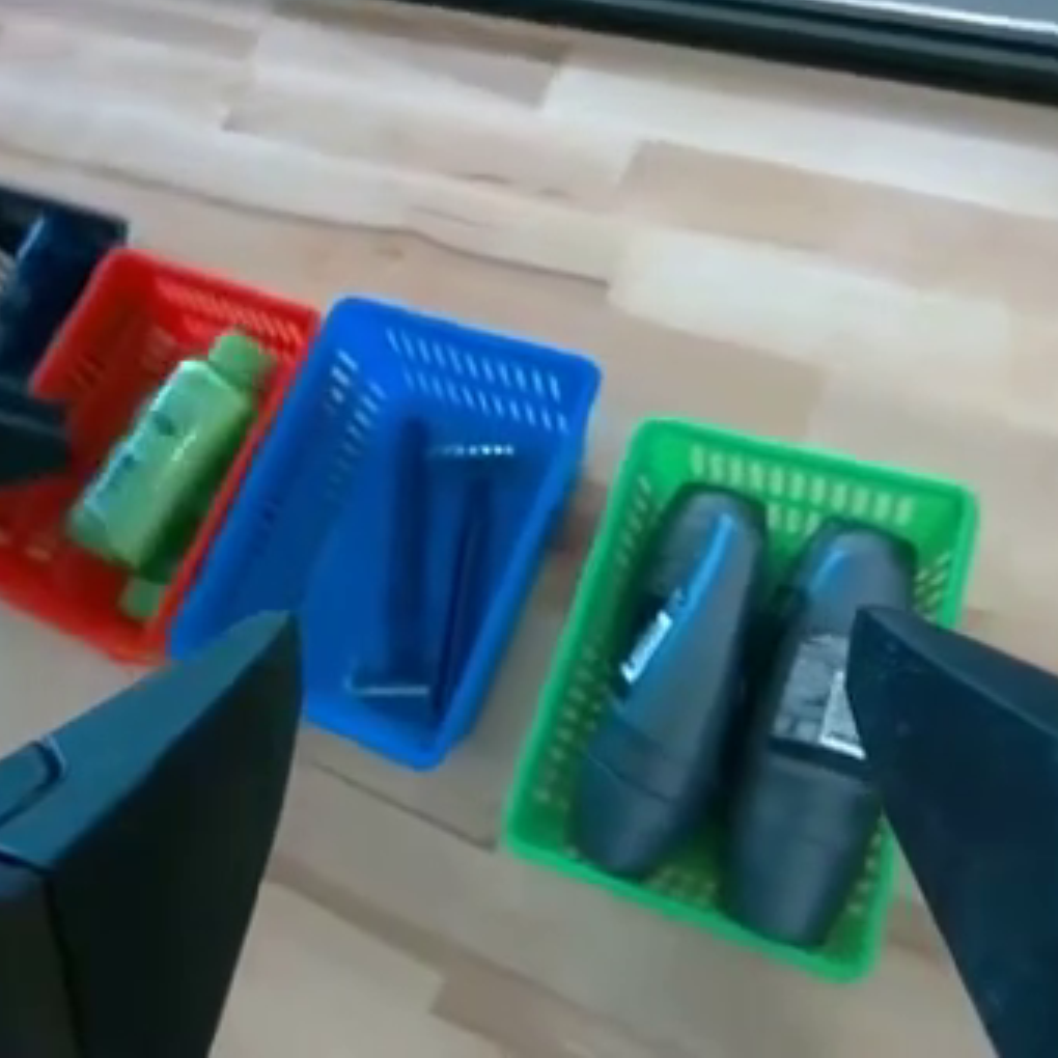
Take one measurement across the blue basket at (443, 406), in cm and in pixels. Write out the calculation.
Physical size ≈ 15.4 cm
Opposite edges: (305, 714), (489, 330)
Size in the image = √((489 − 305)² + (714 − 330)²) = 426 px
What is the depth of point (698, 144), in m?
0.450
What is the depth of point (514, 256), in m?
0.453
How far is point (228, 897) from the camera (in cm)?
8.5
